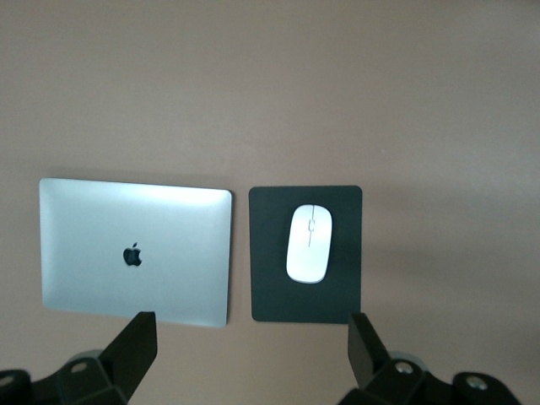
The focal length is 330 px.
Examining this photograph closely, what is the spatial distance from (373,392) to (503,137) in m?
0.484

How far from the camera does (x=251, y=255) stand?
19.49 inches

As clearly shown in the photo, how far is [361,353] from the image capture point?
5.01 inches

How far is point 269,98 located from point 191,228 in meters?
0.223

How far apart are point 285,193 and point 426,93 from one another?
24.0 cm

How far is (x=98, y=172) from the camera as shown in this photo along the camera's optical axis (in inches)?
19.78

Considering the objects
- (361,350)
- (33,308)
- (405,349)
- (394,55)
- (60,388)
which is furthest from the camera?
(33,308)

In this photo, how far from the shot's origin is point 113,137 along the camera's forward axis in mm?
495

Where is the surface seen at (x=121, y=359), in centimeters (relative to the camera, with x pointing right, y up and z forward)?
(-5.4, -5.5, 11.6)

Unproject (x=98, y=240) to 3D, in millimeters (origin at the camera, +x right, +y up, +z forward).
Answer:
(-271, -54, 506)

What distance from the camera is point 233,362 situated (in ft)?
1.695

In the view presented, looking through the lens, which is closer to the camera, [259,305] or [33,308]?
[259,305]

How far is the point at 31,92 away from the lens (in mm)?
499

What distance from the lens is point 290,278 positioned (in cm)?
49.4

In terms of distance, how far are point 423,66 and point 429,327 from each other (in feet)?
1.235

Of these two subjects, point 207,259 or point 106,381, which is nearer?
point 106,381

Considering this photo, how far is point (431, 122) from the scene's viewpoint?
0.453 meters

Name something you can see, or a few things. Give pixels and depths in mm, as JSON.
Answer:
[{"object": "laptop", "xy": [134, 251], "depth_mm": 502}, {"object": "mouse", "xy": [309, 243], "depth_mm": 467}]
